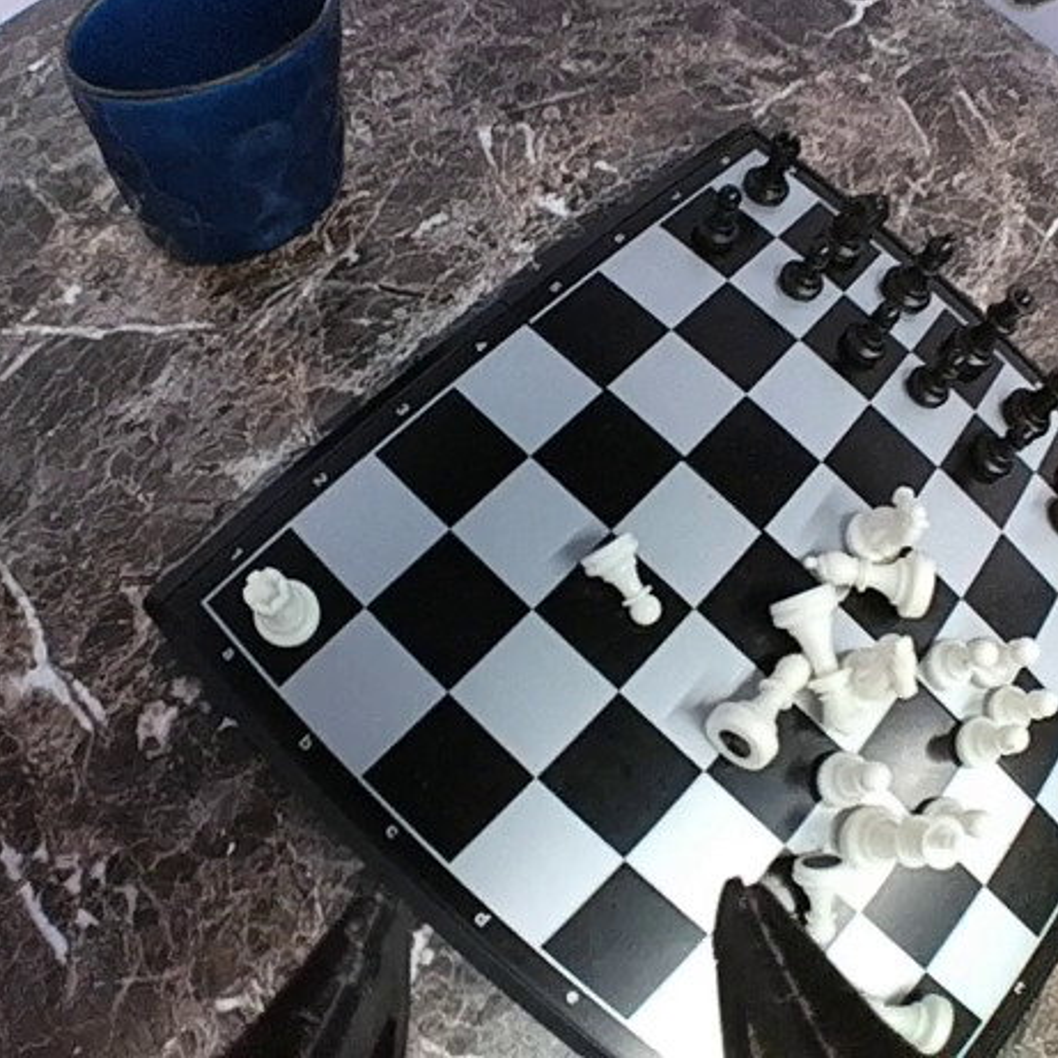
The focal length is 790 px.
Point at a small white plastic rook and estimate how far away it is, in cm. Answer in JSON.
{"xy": [613, 563], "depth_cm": 20.7}
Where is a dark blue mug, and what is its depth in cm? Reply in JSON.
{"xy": [205, 58], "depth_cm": 23.9}
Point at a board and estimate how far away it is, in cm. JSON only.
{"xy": [496, 735], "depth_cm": 19.7}
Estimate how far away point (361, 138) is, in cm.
28.3
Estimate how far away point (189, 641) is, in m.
0.20
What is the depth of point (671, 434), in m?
0.23
